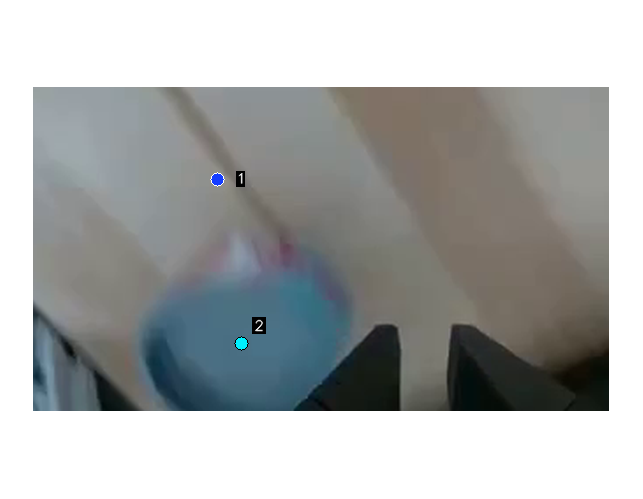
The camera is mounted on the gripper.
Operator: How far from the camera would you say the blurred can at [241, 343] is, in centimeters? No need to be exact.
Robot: 23 cm from the camera.
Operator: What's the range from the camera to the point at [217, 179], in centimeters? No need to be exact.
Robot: About 20 cm.
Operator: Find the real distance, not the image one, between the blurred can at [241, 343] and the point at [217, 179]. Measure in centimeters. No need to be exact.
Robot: Estimated: 7 cm.
